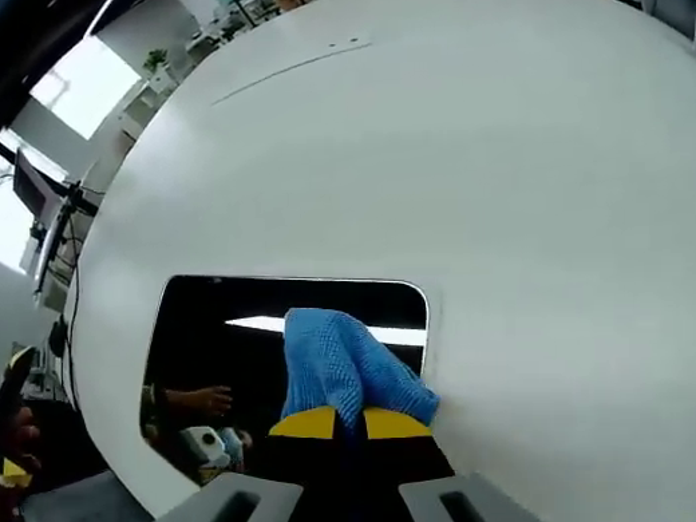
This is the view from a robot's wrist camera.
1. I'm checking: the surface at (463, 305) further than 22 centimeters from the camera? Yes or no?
no
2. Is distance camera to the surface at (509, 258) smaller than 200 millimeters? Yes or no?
yes
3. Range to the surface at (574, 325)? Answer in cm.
10.2 centimeters
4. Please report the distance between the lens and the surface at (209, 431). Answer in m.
0.142 meters
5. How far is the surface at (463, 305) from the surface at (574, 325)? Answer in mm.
61 millimeters
